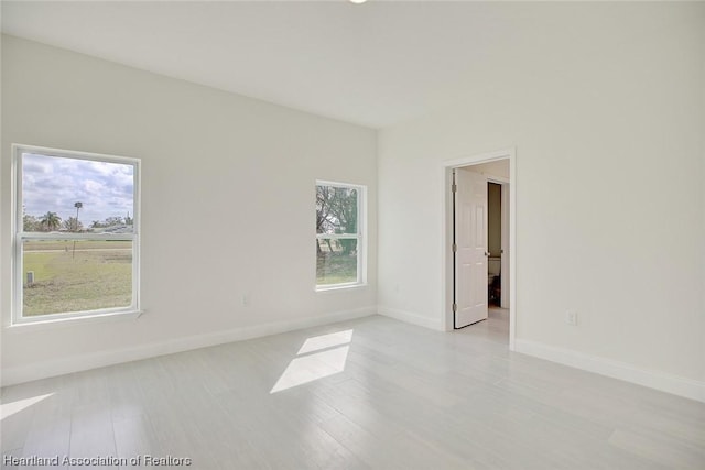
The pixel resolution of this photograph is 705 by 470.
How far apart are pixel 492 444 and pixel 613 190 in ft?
7.69

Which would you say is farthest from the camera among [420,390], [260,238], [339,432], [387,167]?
[387,167]

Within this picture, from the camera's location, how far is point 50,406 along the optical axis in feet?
7.94

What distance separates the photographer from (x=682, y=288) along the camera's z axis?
2.62 metres

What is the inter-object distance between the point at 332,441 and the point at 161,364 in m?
2.03

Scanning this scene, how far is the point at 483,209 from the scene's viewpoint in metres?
4.96

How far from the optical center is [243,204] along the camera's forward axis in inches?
157

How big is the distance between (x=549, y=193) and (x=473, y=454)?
8.24 ft

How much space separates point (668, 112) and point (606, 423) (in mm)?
2366

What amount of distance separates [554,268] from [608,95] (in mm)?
1593

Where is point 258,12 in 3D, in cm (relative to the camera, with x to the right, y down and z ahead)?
(-68, -160, 246)

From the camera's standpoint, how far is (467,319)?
4.62 meters

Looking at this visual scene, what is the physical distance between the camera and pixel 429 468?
5.90 ft

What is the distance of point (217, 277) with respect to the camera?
3803mm

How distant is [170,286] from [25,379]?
126 centimetres

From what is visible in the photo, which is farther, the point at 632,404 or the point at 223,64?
the point at 223,64

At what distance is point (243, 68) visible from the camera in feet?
10.8

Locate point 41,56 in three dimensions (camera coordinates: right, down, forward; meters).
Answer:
(-2.62, -1.50, 2.88)

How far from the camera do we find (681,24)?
2.58 m

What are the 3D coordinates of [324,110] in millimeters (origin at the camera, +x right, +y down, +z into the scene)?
(-364, -1612, 4434)

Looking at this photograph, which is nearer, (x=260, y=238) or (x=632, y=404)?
(x=632, y=404)

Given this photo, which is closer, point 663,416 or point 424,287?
point 663,416

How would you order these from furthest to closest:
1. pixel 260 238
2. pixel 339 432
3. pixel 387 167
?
pixel 387 167, pixel 260 238, pixel 339 432
